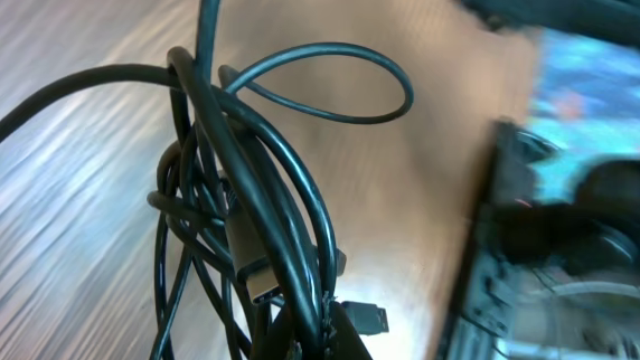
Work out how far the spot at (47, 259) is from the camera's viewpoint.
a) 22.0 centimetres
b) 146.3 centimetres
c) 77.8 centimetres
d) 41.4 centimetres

a

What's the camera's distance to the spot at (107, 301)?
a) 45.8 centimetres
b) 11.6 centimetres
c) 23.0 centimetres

c

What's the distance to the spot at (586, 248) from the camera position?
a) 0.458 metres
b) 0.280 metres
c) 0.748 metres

b

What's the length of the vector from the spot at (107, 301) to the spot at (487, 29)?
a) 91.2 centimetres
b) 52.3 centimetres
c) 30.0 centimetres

b

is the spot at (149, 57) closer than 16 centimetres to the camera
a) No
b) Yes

a

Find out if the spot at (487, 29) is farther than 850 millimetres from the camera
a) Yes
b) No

b

